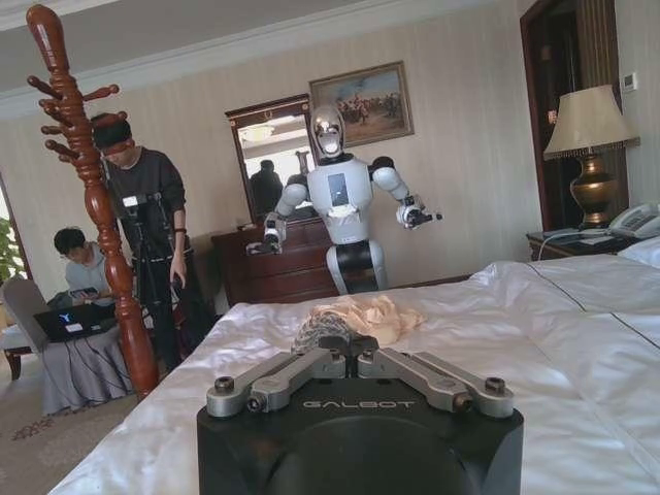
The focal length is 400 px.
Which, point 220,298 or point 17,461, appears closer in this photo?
point 17,461

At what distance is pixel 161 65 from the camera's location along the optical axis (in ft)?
11.756

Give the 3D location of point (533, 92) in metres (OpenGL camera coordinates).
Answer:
(1.671, 1.273, -3.217)

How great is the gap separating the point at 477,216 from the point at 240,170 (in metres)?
2.136

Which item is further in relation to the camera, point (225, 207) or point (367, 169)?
point (225, 207)

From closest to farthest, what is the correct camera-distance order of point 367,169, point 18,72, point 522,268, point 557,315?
point 557,315 → point 522,268 → point 367,169 → point 18,72

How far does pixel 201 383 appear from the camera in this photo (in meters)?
1.134

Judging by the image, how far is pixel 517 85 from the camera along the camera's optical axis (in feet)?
10.885

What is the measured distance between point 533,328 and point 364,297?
2.369 ft

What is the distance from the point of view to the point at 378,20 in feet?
10.954

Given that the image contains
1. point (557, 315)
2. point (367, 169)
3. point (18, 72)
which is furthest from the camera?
point (18, 72)

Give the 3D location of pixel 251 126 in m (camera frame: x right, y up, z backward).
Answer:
(-0.650, 1.090, -3.534)

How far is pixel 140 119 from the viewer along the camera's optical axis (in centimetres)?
368.5

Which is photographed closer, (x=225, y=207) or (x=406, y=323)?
(x=406, y=323)

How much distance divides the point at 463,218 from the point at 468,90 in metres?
1.074

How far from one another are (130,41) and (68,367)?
8.181 ft

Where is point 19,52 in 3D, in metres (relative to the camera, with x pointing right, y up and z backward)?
(-2.283, 1.483, -2.988)

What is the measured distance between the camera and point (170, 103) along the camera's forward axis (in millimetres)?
3634

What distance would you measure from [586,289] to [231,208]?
3.091 meters

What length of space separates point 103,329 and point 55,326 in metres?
0.288

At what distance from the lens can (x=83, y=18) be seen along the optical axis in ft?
8.838

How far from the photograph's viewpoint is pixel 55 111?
123.2 centimetres

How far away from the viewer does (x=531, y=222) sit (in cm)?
348.2
